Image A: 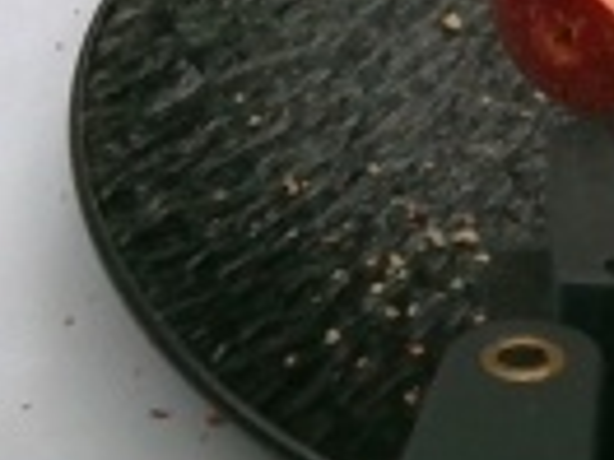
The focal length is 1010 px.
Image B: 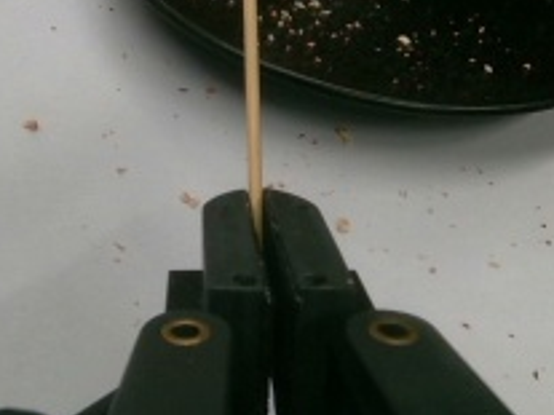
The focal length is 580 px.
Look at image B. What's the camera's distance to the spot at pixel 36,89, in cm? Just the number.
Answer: 17.8
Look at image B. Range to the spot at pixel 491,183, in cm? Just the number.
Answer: 19.1
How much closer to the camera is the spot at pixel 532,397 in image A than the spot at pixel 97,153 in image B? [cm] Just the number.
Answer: 10.0
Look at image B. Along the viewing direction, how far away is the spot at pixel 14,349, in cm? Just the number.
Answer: 12.8
